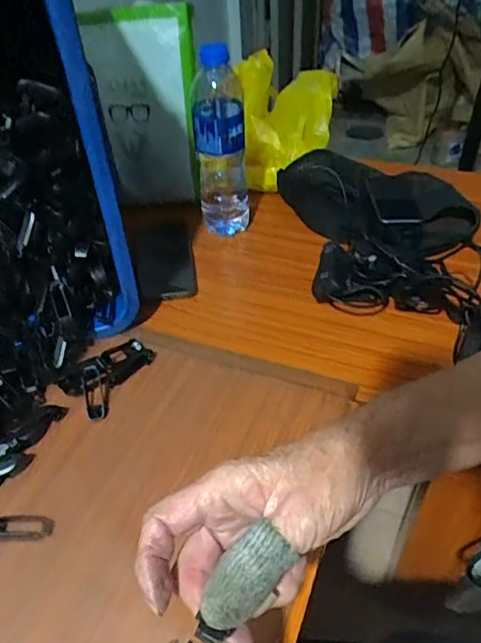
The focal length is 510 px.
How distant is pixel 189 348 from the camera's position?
549mm

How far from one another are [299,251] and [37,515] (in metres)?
0.44

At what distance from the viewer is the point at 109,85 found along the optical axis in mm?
696

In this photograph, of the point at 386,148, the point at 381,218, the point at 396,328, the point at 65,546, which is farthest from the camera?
the point at 386,148

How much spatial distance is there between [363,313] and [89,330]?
311 millimetres

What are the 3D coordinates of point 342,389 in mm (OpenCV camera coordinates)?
(100, 67, 501)

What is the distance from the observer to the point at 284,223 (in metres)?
0.74

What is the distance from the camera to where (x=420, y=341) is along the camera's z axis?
0.55 meters

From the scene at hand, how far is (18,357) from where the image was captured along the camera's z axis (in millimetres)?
498

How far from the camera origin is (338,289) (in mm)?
557

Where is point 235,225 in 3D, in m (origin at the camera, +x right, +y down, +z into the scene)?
(-0.008, -0.134, 0.711)

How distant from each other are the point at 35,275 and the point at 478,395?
16.69 inches

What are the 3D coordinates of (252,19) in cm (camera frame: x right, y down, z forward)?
(4.4, -107.8, 182.1)

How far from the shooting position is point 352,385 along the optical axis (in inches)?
19.94

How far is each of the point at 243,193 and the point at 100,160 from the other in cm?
27.6

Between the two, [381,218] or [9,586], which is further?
[381,218]

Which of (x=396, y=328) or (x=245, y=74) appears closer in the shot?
(x=396, y=328)

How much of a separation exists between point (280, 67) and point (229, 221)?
52.24 inches

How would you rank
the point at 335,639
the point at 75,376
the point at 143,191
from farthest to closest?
the point at 335,639, the point at 143,191, the point at 75,376

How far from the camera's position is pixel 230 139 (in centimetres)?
61.2

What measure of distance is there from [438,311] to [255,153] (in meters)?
0.39

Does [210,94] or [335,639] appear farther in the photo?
[335,639]

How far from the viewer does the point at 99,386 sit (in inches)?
19.88
